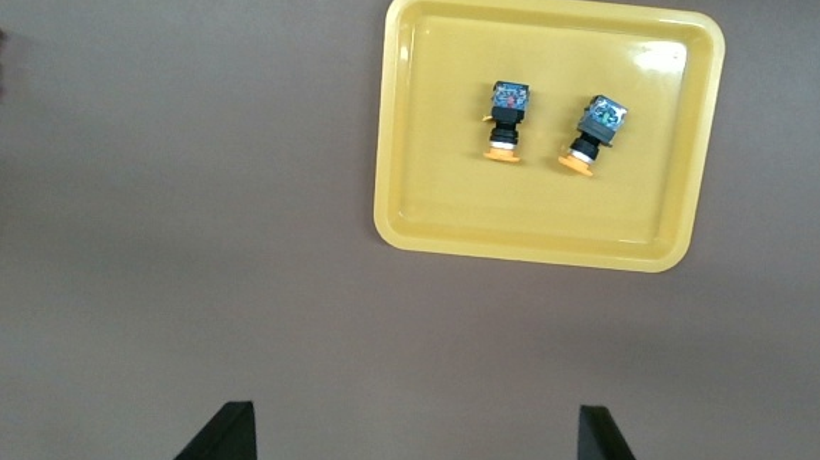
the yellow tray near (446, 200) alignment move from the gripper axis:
0 inches to the right, then 1 inch up
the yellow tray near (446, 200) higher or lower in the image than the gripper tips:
higher
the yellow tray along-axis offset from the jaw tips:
18 inches
